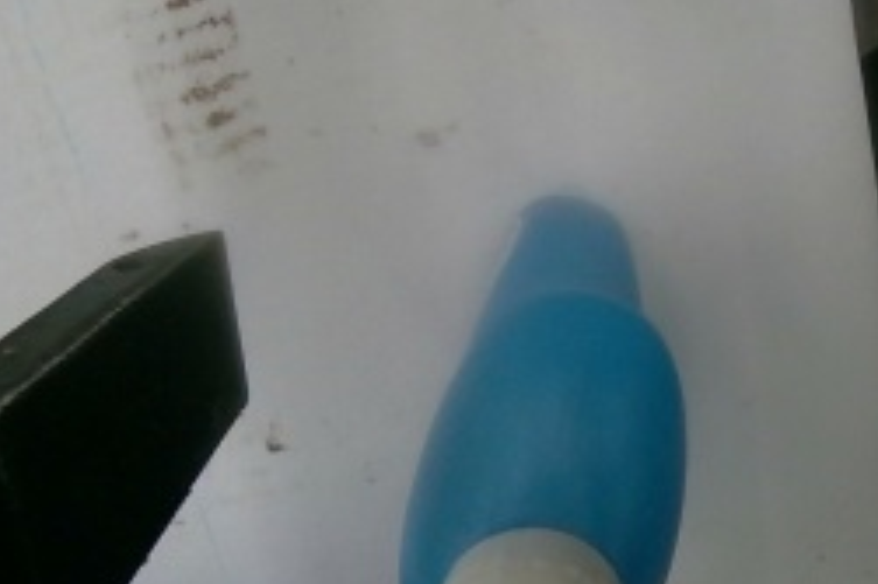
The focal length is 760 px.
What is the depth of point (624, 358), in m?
0.14
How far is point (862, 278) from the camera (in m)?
0.29
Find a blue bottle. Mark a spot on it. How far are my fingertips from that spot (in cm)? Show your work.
Where the fingertips would meet: at (596, 285), depth ≈ 11.4 cm
Blue bottle: at (543, 505), depth ≈ 13.2 cm
Forward = object depth - fingertip depth = 13.2 - 11.4 = 1.8 cm
Right of the fingertips ≈ -0.8 cm
Down from the fingertips ≈ 4.0 cm
Total distance = √(forward² + right² + down²) = √(1.8² + (-0.8)² + 4.0²) = 4.5 cm
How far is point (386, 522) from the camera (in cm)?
31.9
